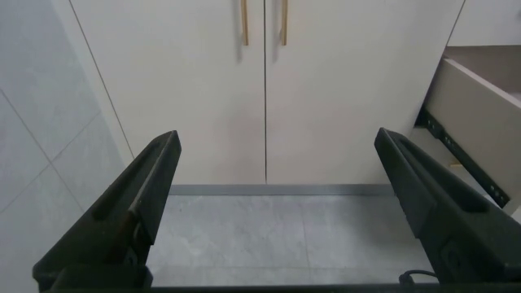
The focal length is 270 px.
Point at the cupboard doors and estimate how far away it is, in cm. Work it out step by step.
Pixel: (203, 89)
Edges: (107, 91), (264, 91)
Span in pixels = 264 - 107 = 157 px
Real span: about 40.1 cm
Distance = focal length * real span / span in pixels = 270 * 40.1 / 157 = 69.0 cm
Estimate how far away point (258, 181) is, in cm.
88.7
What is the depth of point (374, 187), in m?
0.976
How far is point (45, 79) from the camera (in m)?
0.533
